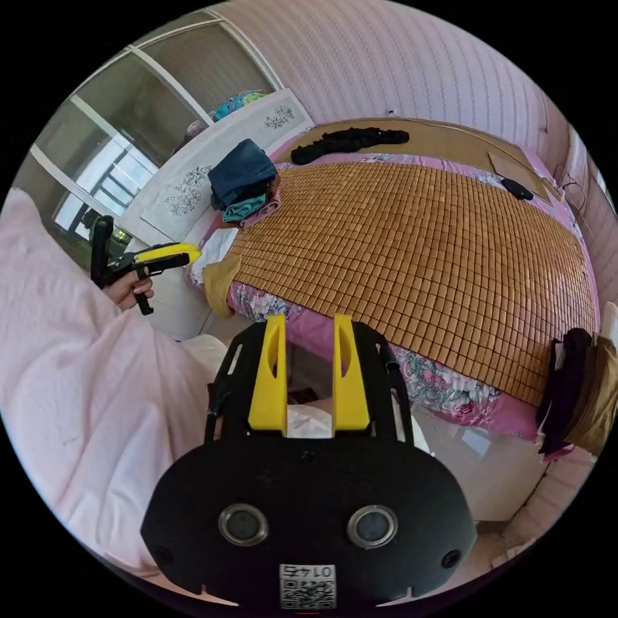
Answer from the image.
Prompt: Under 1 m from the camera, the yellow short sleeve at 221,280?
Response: Yep

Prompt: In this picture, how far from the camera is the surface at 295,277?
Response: Looks like 62.3 cm.

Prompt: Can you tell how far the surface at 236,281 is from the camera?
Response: 75.3 cm from the camera.

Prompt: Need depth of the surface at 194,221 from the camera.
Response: 98.5 cm, roughly.

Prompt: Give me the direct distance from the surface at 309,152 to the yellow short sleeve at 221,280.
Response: 98.0 cm

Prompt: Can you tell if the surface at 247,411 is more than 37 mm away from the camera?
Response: Yep

